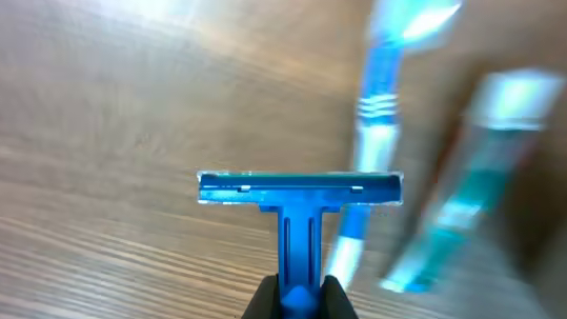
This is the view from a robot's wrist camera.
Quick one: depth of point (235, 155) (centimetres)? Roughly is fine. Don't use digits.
nineteen centimetres
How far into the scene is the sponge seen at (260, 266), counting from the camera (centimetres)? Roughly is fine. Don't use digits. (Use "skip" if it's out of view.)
skip
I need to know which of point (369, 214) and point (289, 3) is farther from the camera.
point (369, 214)
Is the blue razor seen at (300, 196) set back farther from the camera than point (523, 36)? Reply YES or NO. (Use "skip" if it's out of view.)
NO
